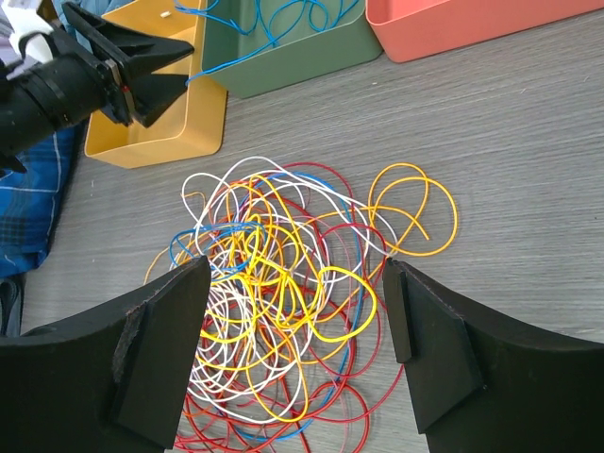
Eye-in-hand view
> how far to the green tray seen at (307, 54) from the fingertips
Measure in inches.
10.2
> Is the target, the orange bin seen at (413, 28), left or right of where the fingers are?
right
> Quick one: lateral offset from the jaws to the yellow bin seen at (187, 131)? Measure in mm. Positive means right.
-121
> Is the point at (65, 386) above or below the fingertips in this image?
below
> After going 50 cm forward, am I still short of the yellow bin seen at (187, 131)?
nope
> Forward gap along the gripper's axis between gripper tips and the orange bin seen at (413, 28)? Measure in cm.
22.4
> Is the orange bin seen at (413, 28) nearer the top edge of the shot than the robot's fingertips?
yep
